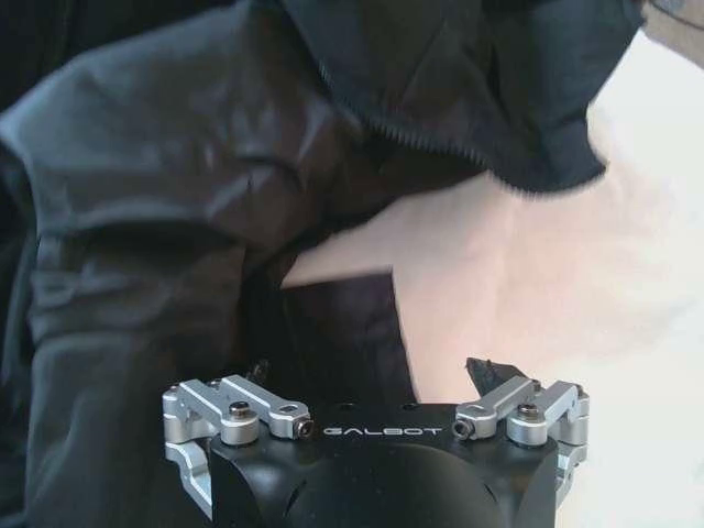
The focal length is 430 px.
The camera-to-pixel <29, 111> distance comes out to 17.5 cm.
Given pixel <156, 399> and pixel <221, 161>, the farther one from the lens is pixel <221, 161>.
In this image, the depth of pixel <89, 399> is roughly 15.2 cm.
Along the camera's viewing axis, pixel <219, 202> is 18.1 cm out.
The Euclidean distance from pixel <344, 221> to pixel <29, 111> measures 18.3 cm.
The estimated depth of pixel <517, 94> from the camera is 28.9 cm.
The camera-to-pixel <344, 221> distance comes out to 30.1 cm.
